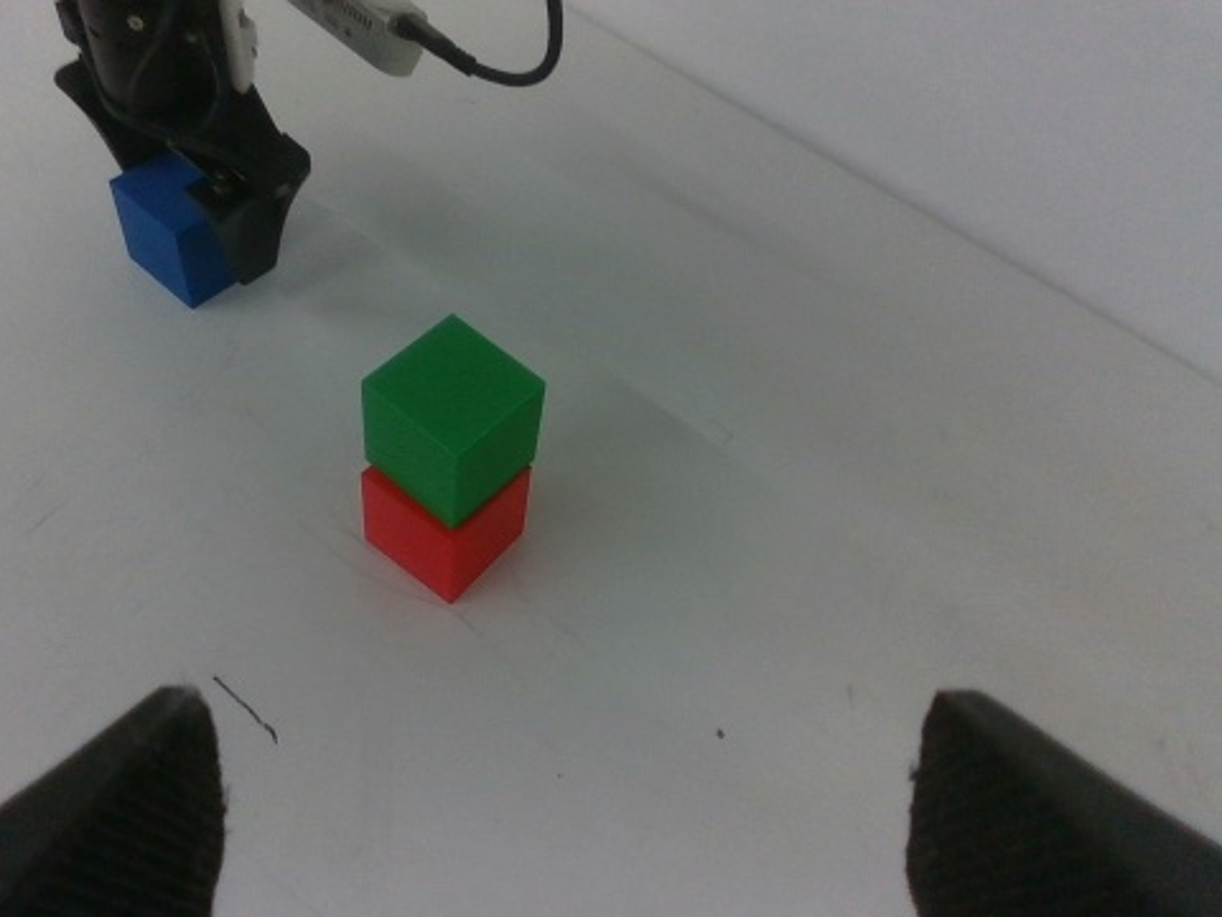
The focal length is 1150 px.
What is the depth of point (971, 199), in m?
0.648
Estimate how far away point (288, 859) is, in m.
0.430
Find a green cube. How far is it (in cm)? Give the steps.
Pixel: (451, 396)
Edge pixels: (395, 483), (504, 352)
Size in the image = √((504 - 395)² + (483 - 352)²) = 170 px
True size ≈ 6.9 cm
Distance from the camera = focal length × true size / size in the image = 1150 × 6.9 / 170 = 46.7 cm
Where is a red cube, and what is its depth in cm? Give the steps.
Pixel: (446, 556)
Edge pixels: (364, 534), (517, 536)
Size in the image = √((517 - 364)² + (536 - 534)²) = 153 px
True size ≈ 6.6 cm
Distance from the camera = focal length × true size / size in the image = 1150 × 6.6 / 153 = 49.6 cm
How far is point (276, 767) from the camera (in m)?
0.449
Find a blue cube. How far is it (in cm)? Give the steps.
Pixel: (174, 250)
Edge pixels: (146, 160), (194, 305)
Size in the image = √((194 - 146)² + (305 - 160)²) = 153 px
True size ≈ 7.1 cm
Distance from the camera = focal length × true size / size in the image = 1150 × 7.1 / 153 = 53.4 cm
